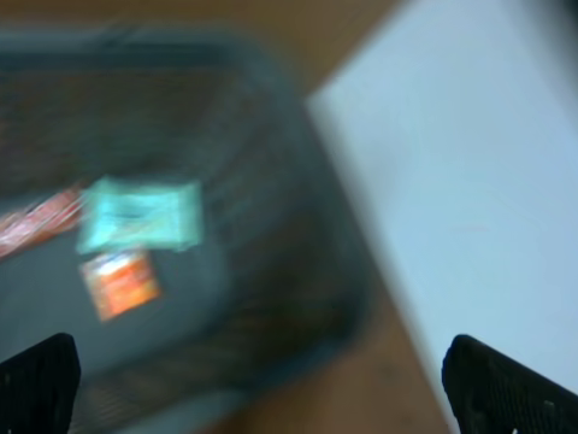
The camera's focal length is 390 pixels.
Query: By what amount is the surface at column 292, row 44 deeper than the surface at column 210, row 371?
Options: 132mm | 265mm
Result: 265mm
